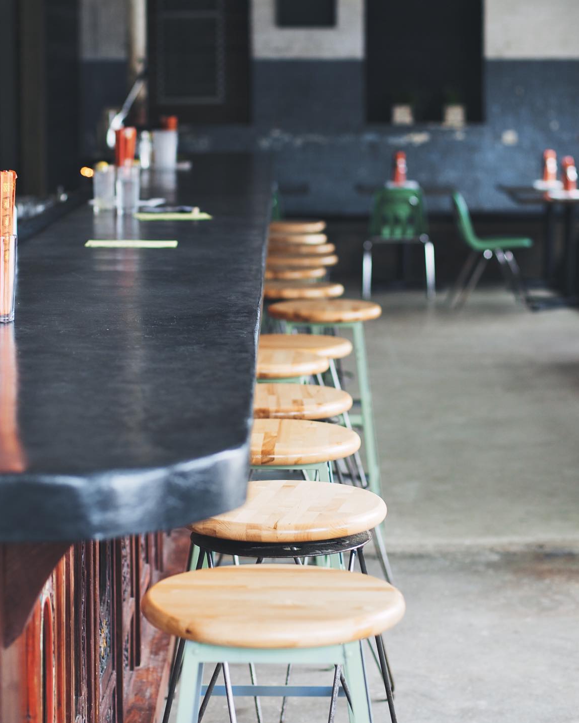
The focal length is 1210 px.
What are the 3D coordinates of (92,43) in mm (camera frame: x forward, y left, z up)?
(11291, 1825, 2939)

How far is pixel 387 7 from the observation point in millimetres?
11443

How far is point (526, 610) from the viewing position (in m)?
3.31

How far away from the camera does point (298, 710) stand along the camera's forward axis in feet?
8.99

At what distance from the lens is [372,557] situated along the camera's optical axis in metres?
3.78

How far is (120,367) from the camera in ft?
5.03

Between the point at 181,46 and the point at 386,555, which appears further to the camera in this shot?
the point at 181,46

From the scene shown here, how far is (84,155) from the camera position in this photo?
1011 centimetres

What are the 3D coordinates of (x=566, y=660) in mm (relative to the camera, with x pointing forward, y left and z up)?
(2967, -688, -743)

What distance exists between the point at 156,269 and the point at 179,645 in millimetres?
850

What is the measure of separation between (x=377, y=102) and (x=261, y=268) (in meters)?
9.38

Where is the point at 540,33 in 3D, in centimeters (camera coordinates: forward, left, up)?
(1128, -234, 305)

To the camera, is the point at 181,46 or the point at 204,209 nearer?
the point at 204,209

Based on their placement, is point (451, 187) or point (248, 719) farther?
point (451, 187)

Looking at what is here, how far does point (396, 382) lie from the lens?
21.4ft

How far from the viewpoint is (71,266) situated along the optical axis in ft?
8.47

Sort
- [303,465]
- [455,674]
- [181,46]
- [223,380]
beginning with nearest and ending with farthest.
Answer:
[223,380]
[303,465]
[455,674]
[181,46]

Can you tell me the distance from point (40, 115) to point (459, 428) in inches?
199

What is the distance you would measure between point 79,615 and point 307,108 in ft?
32.5

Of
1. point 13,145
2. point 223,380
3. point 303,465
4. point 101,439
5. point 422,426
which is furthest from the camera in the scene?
point 13,145

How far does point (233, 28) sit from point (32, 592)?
10.7 m

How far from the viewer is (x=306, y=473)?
2.44m

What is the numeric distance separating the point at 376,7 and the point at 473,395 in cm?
634
